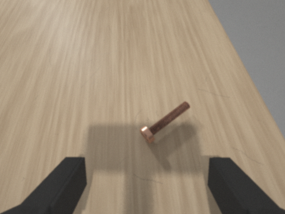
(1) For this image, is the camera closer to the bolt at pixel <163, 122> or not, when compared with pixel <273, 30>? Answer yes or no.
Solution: Yes
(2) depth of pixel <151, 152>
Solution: Approx. 12.8 cm
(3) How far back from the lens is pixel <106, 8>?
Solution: Approx. 24.3 cm
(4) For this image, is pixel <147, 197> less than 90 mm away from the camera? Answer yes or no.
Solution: No
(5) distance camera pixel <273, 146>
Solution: Approx. 11.9 cm
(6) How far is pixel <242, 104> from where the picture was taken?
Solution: Approx. 13.9 cm
